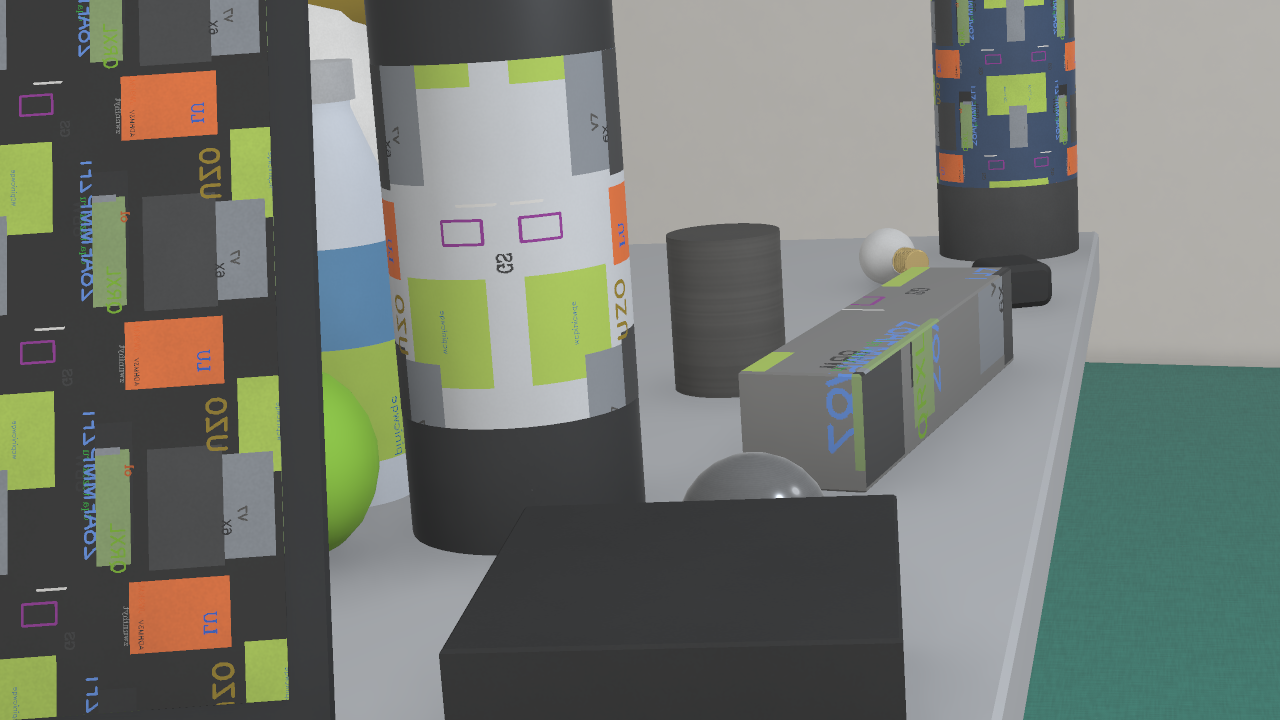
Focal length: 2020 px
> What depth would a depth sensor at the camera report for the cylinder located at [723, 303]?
80.2 centimeters
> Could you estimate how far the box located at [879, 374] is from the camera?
67.1 centimeters
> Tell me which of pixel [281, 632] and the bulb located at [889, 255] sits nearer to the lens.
Pixel [281, 632]
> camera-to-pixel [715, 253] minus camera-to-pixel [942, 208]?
-30.7 centimeters
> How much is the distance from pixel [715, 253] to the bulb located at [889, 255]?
24.1 centimeters
